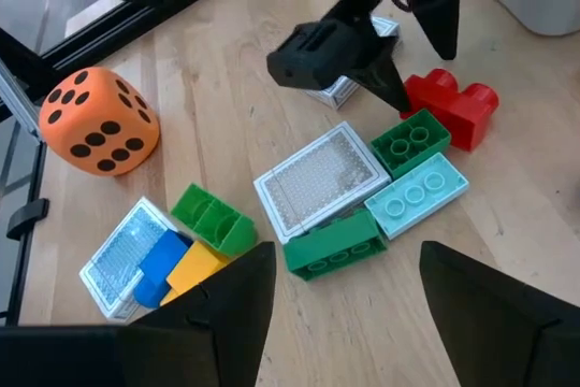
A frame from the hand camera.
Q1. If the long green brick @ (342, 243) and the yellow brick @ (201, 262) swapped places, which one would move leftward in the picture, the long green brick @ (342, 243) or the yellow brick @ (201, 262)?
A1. the long green brick

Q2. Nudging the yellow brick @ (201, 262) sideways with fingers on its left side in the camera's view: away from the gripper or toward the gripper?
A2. toward the gripper

